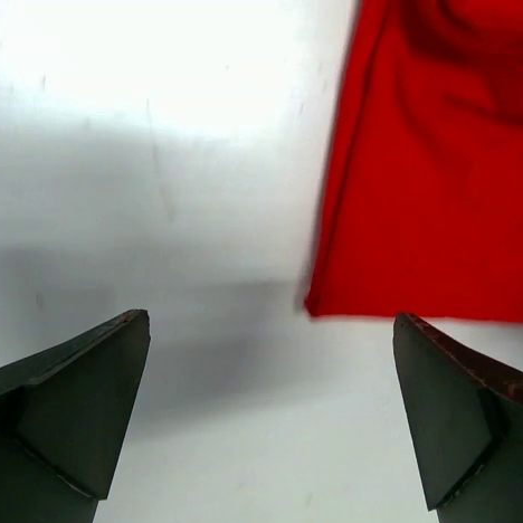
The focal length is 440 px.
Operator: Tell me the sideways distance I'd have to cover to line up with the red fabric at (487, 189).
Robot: right by 11.1 cm
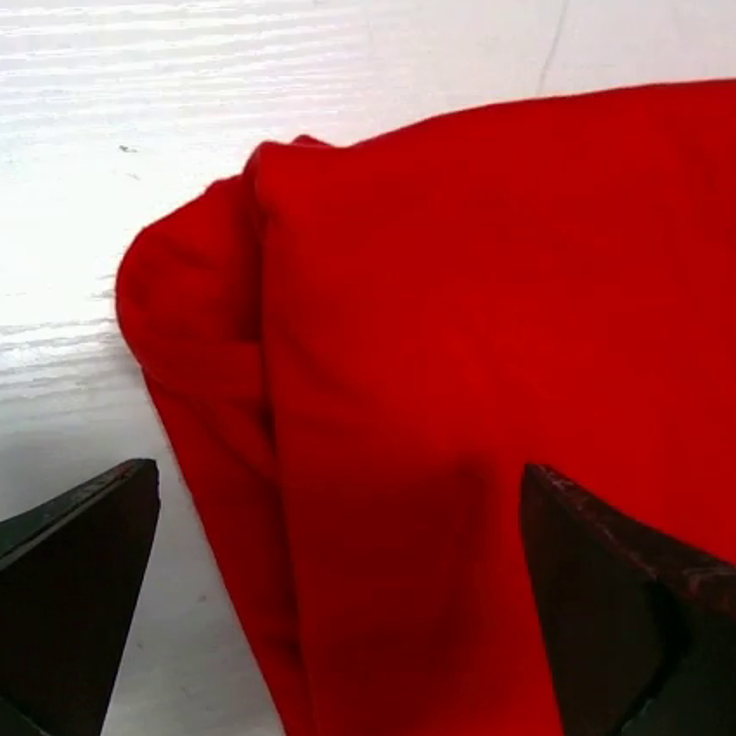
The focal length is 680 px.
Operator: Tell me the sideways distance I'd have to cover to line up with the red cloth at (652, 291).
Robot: right by 8.7 cm
